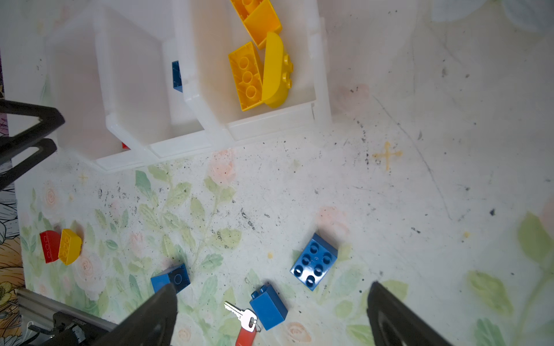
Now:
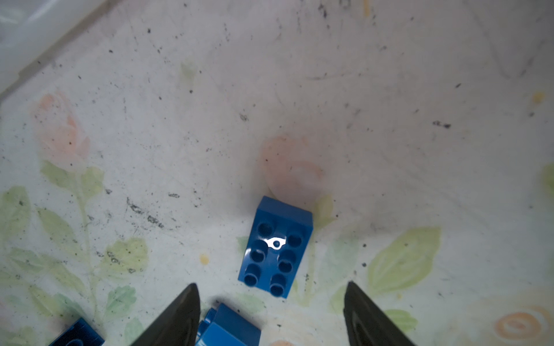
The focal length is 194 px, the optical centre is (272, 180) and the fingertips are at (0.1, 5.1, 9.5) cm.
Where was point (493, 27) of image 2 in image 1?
[445, 195]
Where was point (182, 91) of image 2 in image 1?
[290, 170]
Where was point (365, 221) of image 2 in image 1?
[366, 266]
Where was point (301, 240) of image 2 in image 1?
[329, 262]
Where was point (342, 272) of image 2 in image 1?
[346, 291]
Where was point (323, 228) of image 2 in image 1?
[341, 261]
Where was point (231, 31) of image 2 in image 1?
[322, 154]
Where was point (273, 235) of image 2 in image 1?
[316, 254]
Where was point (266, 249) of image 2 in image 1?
[310, 260]
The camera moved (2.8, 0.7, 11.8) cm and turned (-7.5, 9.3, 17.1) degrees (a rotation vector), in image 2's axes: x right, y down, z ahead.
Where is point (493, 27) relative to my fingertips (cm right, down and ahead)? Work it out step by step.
Same point in image 1: (445, 195)
Lens distortion: small
With the camera's turn undone = (445, 195) rotated by (7.5, -9.3, -17.1) degrees = (391, 128)
Shift in x = 391 − 493 = -102 px
Pixels from centre = 391 − 272 = 119 px
Depth = (focal length × move right − pixels from centre × move ahead) / shift = (194 × 2.8 − 119 × 11.8) / (-102) = (543.2 − 1404.2) / (-102) = -861 / (-102) = 8.4 cm
Right of the camera ≈ 9.6 cm
Down from the camera ≈ -6.2 cm
Offset = (right, down, depth) − fingertips = (9.6, -6.2, 8.4) − (0.1, 5.1, 9.5) = (9.5, -11.3, -1.1) cm
Between the fingers? no
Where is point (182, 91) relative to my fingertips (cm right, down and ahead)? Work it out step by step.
Same point in image 1: (290, 170)
Lens distortion: small
With the camera's turn undone = (290, 170) rotated by (7.5, -9.3, -17.1) degrees = (251, 144)
Shift in x = 251 − 182 = 69 px
Pixels from centre = 251 − 272 = -21 px
Depth = (focal length × move right − pixels from centre × move ahead) / shift = (194 × 2.8 − (-21) × 11.8) / 69 = (543.2 − (-247.8)) / 69 = 791 / 69 = 11.5 cm
Right of the camera ≈ -5.3 cm
Down from the camera ≈ -4.9 cm
Offset = (right, down, depth) − fingertips = (-5.3, -4.9, 11.5) − (0.1, 5.1, 9.5) = (-5.4, -10.0, 2.0) cm
Between the fingers? no
